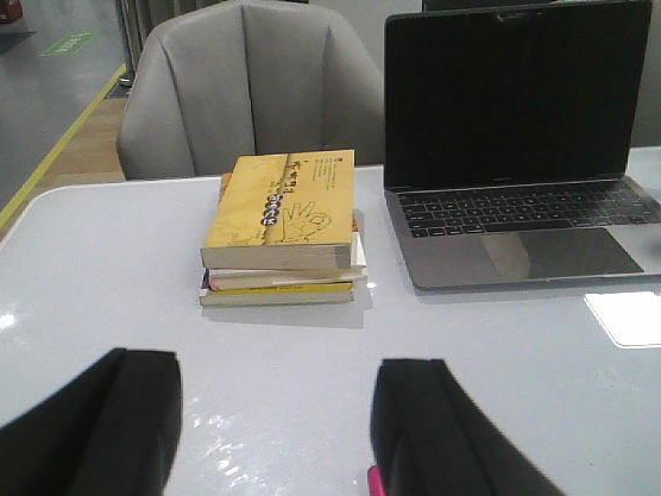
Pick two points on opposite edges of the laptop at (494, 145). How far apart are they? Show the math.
Physical size ≈ 29.8 cm
Edges: (385, 150), (629, 139)
Apparent size = sqrt((629 - 385)^2 + (150 - 139)^2) = 244 px
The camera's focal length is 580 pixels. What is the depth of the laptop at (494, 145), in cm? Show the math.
Depth = focal length * physical size / apparent size = 580 * 29.8 / 244 = 70.8 cm
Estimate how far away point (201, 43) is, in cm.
101.9
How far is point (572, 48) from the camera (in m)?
0.678
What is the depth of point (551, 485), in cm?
7.6
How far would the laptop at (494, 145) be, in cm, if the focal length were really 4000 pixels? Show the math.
Depth = focal length * physical size / apparent size = 4000 * 29.8 / 244 = 488.5 cm
